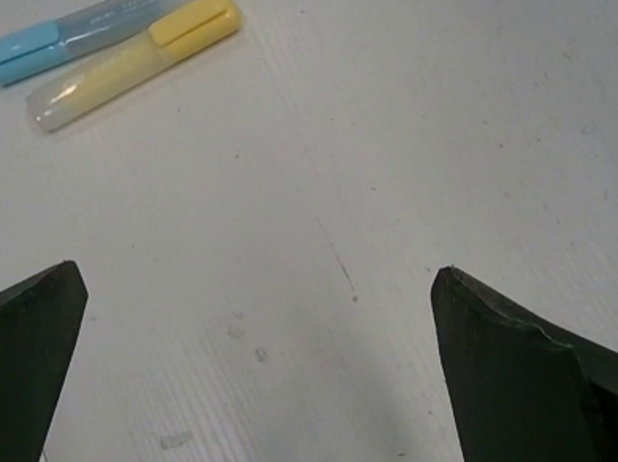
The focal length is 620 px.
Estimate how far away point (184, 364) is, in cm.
27.7
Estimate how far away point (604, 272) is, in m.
0.264
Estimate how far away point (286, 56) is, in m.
0.318
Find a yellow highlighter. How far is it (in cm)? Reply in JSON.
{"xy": [209, 18], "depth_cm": 31.3}
